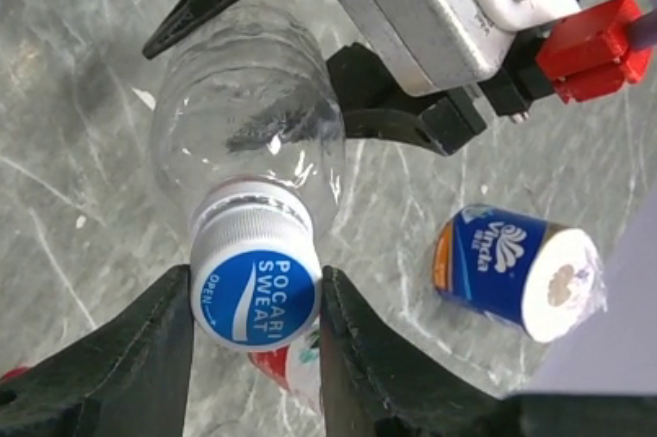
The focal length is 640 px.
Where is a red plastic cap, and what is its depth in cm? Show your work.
Location: (586, 59)
Edges: (580, 14), (612, 94)
Span in pixels = sqrt((612 - 580)**2 + (94 - 14)**2) = 86 px
True span ~ 2.0 cm
Depth = focal length * true span / span in pixels = 640 * 2.0 / 86 = 14.9 cm
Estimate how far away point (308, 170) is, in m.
0.208
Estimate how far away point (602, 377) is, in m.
0.739
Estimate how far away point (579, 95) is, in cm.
14.8
